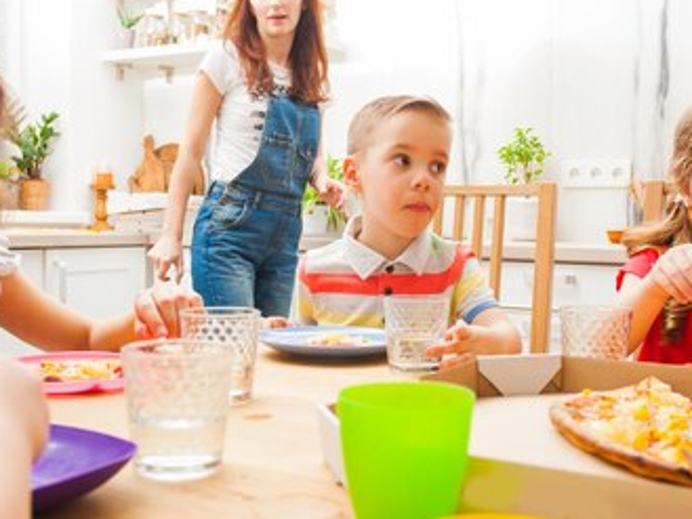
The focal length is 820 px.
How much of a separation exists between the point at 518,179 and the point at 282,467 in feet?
9.28

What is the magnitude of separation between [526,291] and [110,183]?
2146mm

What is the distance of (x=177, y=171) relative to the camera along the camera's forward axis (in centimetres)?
260

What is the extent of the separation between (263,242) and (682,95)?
175 centimetres

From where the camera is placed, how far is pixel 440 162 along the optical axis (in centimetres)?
187

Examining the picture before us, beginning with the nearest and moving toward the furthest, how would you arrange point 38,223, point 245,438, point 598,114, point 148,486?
point 148,486
point 245,438
point 598,114
point 38,223

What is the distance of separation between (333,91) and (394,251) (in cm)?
216

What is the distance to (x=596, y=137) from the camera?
10.9ft

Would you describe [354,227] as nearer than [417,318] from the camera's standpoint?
No

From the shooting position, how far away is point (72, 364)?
1.18 m

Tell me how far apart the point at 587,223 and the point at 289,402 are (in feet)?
8.42

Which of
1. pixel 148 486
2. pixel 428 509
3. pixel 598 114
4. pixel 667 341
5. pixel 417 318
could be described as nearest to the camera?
pixel 428 509

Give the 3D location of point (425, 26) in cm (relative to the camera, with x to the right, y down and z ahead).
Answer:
(36, -105, 368)

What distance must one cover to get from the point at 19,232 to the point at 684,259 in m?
2.60

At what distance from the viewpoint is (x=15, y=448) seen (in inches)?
20.4

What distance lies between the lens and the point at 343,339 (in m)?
1.39

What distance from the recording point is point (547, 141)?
3429 mm

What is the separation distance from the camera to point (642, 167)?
3223mm

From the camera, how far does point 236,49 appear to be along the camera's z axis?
268cm

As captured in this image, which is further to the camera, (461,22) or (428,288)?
(461,22)

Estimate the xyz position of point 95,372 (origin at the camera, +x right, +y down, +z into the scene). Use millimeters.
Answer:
(-341, 155, 1137)

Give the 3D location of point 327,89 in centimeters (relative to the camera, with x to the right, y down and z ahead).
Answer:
(-7, -61, 293)

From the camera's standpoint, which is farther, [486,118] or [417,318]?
[486,118]
